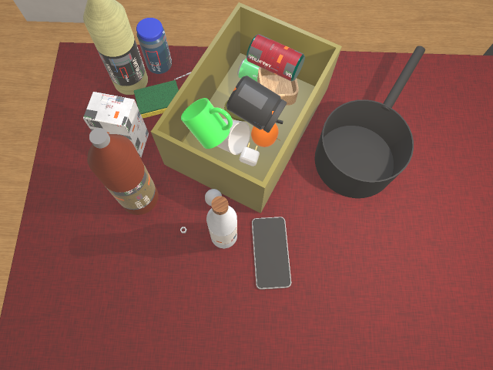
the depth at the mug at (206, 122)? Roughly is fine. 88 centimeters
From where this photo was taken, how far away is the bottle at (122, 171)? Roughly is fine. 76 centimeters
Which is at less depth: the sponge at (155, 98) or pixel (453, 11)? the sponge at (155, 98)
